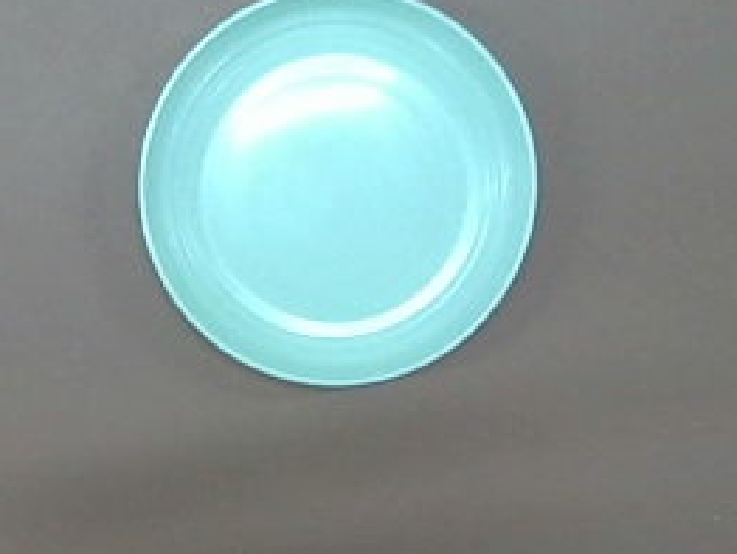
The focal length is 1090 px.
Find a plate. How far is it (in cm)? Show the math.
Location: (338, 181)
Edges: (197, 326), (480, 44)
Span in the image = √((480 - 197)² + (326 - 44)²) = 400 px
True span ≈ 19.7 cm
Depth = focal length × true span / span in the image = 1090 × 19.7 / 400 = 53.7 cm
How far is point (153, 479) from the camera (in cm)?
58.5
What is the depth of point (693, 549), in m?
0.592
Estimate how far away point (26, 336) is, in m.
0.574
